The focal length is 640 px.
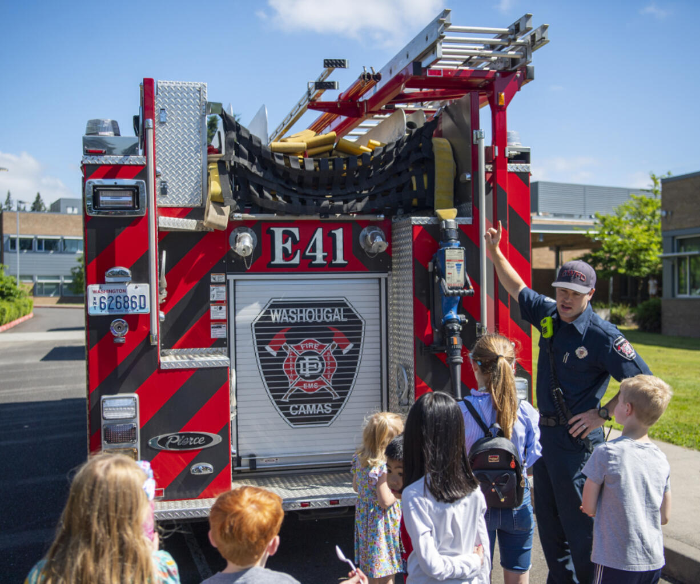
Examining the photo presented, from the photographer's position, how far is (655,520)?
2.89 metres

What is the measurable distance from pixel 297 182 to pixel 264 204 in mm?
360

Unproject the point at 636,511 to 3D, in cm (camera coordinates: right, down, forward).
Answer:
(127, 97, 284)

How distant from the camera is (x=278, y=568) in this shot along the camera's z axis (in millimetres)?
4359

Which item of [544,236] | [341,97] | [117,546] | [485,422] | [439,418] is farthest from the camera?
[544,236]

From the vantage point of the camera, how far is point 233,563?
204 cm

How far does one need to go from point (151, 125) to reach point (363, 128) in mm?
3894

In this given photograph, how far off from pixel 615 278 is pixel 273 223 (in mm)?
37593

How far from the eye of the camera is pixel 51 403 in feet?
36.4

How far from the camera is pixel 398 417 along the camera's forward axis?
3.35 m

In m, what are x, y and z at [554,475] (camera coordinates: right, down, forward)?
(1.14, 1.02, 3.58)

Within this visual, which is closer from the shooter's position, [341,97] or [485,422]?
[485,422]

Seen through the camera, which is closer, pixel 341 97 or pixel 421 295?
pixel 421 295

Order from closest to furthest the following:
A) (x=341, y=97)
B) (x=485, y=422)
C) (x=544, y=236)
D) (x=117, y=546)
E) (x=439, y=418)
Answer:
(x=117, y=546) → (x=439, y=418) → (x=485, y=422) → (x=341, y=97) → (x=544, y=236)

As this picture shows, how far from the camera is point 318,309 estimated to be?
472 cm

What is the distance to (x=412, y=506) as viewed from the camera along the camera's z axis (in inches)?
95.7

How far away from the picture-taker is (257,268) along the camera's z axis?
4.59 meters

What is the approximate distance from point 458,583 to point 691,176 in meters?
22.4

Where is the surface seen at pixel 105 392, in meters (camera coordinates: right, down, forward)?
(-1.45, 0.60, 3.82)

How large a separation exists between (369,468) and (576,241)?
108 ft

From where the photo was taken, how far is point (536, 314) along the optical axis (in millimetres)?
3906

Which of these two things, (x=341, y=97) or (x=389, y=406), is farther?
(x=341, y=97)

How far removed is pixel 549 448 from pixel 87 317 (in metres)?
2.79
